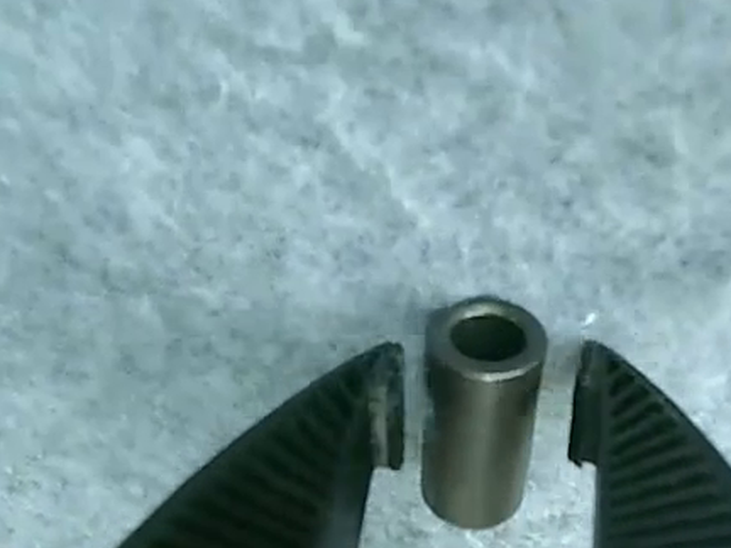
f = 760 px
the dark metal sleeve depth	11 centimeters
